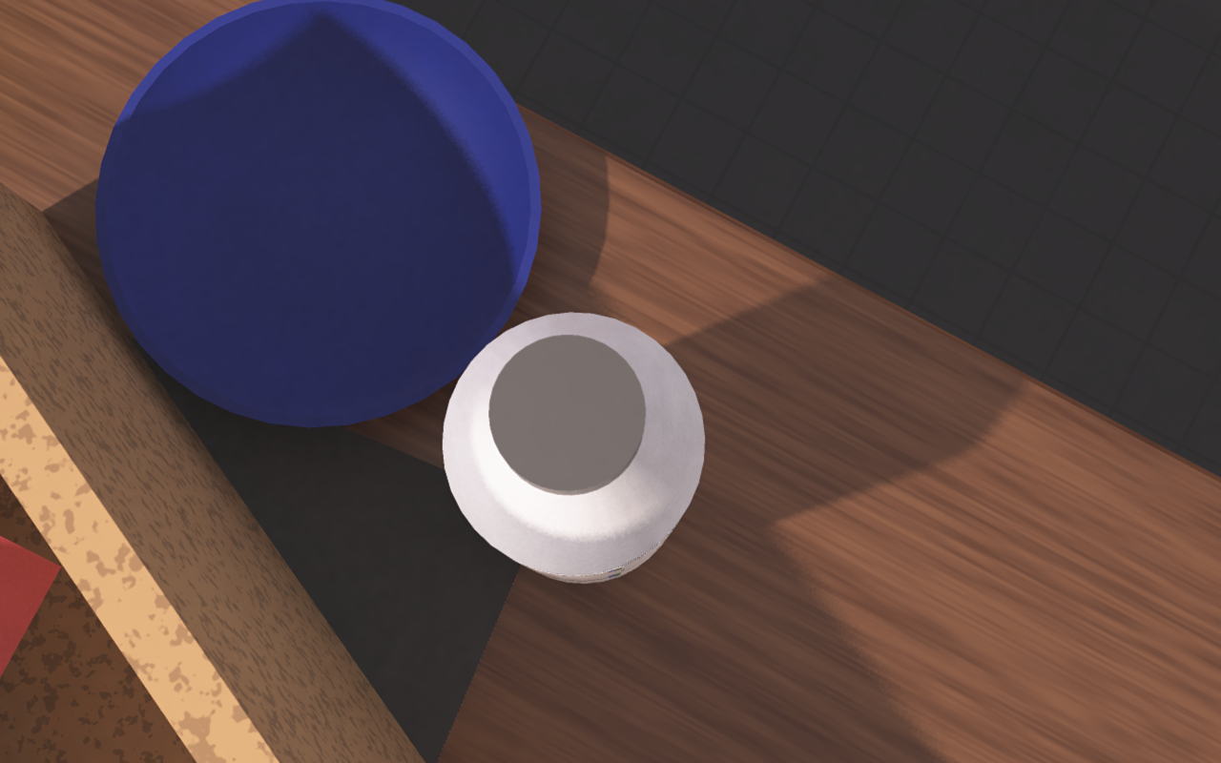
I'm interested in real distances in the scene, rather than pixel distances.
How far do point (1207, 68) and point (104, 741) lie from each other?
1038 mm

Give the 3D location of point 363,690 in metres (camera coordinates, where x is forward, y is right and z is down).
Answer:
(0.486, -0.070, 0.087)

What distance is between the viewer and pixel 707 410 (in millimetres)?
517

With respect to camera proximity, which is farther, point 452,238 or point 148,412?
point 452,238

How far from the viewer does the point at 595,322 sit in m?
0.38

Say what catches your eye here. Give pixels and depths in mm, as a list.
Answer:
- bottle (574, 445): 326 mm

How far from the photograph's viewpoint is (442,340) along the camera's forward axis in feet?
1.65

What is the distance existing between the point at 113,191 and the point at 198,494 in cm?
10.3

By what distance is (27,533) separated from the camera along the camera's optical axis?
508 mm

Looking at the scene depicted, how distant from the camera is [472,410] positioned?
368 mm

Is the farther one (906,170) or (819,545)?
(906,170)

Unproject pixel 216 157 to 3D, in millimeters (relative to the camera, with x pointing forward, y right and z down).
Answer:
(519, -119, -68)

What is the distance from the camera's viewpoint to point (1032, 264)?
126.3 centimetres

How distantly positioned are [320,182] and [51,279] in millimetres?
93

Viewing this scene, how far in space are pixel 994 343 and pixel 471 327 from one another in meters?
0.82

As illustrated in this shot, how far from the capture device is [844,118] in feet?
4.19

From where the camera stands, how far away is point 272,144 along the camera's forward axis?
1.714 feet

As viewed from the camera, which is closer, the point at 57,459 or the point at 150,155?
the point at 57,459
